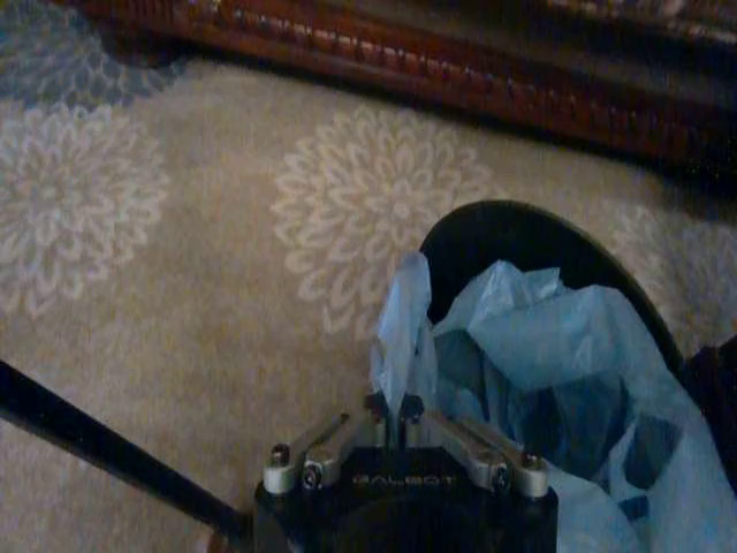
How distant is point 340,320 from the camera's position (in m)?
0.555

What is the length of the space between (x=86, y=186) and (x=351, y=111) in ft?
1.554

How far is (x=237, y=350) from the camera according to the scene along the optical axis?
1.670 ft

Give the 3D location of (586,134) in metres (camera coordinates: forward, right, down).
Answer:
(0.722, 0.410, -0.212)

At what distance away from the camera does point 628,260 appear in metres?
0.715

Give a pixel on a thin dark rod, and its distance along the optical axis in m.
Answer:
[104,455], 0.226 m

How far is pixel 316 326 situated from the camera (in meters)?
0.545

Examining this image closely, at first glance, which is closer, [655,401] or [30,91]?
[655,401]

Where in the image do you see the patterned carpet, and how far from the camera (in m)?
(173,289), 0.534 m

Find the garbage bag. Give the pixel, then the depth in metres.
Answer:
(540, 381), 0.331 metres

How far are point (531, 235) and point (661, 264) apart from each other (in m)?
0.547

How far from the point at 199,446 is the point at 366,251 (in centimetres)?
32.1

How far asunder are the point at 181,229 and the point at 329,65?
1.109 ft

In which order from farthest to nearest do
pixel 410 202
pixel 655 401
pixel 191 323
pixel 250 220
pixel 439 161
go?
pixel 439 161 → pixel 410 202 → pixel 250 220 → pixel 191 323 → pixel 655 401

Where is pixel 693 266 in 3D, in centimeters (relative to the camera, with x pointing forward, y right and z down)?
(73.7, 63.1, -2.1)

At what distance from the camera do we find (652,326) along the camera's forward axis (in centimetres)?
31.6

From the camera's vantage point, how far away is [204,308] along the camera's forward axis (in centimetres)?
52.9

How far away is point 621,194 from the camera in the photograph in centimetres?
80.0

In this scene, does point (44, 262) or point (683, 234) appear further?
point (683, 234)

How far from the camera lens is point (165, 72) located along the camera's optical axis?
744 mm
